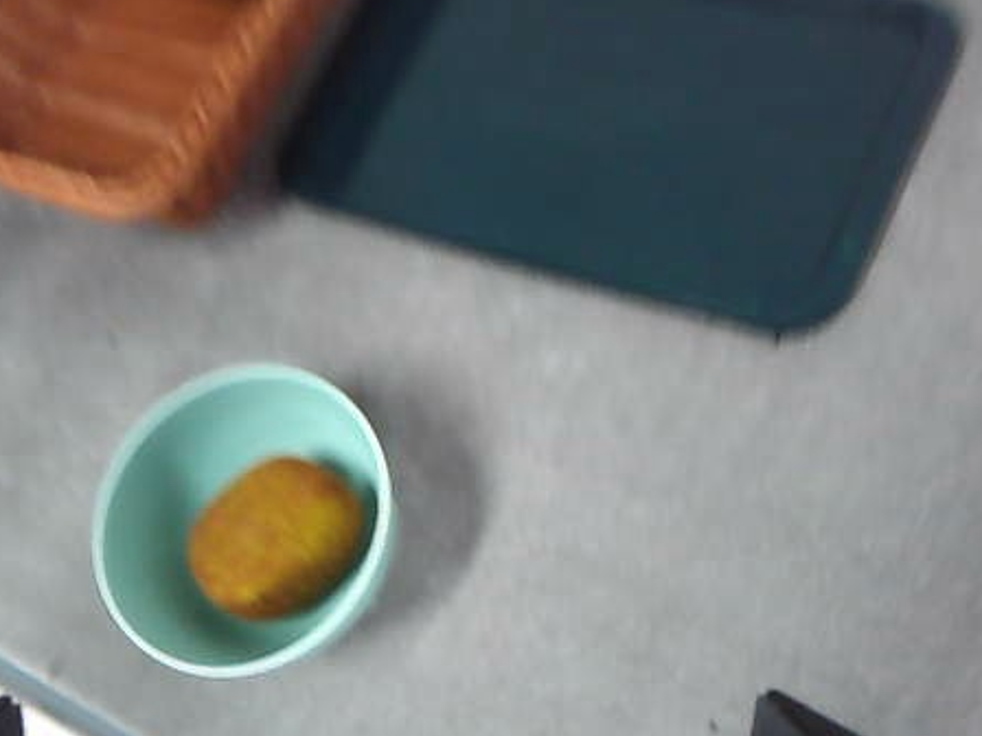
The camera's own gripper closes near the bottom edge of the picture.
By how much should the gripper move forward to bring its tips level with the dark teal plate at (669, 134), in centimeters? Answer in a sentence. The fingertips would come level with the dark teal plate at (669, 134) after a forward move of 33.9 centimeters.
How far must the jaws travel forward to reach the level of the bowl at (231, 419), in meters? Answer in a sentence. Along the tool axis, the bowl at (231, 419) sits beyond the tool tip by 0.285 meters.
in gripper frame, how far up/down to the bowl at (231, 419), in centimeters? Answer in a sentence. For the arm to point straight at the bowl at (231, 419), its up/down shift in the gripper's frame is 4.8 centimeters down.
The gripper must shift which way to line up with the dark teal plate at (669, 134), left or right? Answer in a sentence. Relative to the gripper, the dark teal plate at (669, 134) is on the right.
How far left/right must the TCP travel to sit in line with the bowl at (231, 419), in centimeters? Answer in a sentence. For the fingers to line up with the bowl at (231, 419), the hand should shift 6.5 centimeters to the left.
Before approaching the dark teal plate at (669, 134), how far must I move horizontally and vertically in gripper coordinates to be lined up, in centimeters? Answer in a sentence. The alignment correction needed for the dark teal plate at (669, 134) in the end effector's frame is 11.8 centimeters to the right and 6.0 centimeters up.
